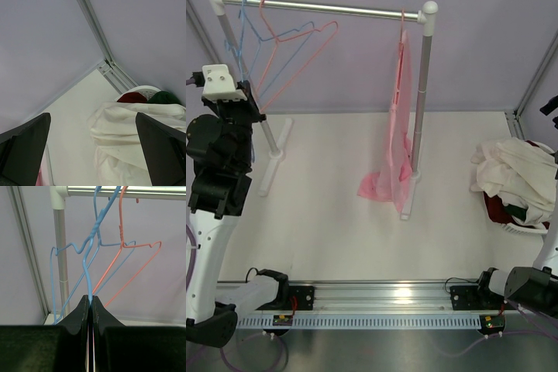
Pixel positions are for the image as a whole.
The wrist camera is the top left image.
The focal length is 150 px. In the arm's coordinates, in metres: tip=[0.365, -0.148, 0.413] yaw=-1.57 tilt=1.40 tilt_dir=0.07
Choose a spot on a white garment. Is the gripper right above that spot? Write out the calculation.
White garment: at (121, 122)
Where the gripper would land: (133, 152)
Offset right in the picture ~ -0.021 m
Offset up in the picture ~ 0.074 m
Picture right, in the arm's axes = (cos(yaw), sin(yaw)) = (cos(-1.57), sin(-1.57)) = (0.001, -1.000)
Picture up, in the arm's axes = (-sin(yaw), cos(yaw)) = (1.000, 0.001)
Move = offset right * picture right + offset up * picture up = -0.021 * (0.001, -1.000) + 0.074 * (1.000, 0.001) = (0.074, 0.021) m
Goal = tip + move = (0.365, -0.148) + (0.074, 0.021) = (0.439, -0.127) m
Length of the move = sqrt(0.074**2 + 0.021**2) = 0.077 m
Lined up (within 0.02 m)? 0.077 >= 0.02, so no
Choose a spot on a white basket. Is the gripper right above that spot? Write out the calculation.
White basket: at (143, 89)
Where the gripper would land: (133, 152)
Offset right in the picture ~ 0.046 m
Offset up in the picture ~ 0.201 m
Picture right, in the arm's axes = (cos(yaw), sin(yaw)) = (cos(-1.57), sin(-1.57)) = (0.001, -1.000)
Picture up, in the arm's axes = (-sin(yaw), cos(yaw)) = (1.000, 0.001)
Move = offset right * picture right + offset up * picture up = 0.046 * (0.001, -1.000) + 0.201 * (1.000, 0.001) = (0.201, -0.046) m
Goal = tip + move = (0.365, -0.148) + (0.201, -0.046) = (0.566, -0.194) m
Length of the move = sqrt(0.201**2 + (-0.046)**2) = 0.206 m
Lined up (within 0.02 m)? 0.206 >= 0.02, so no
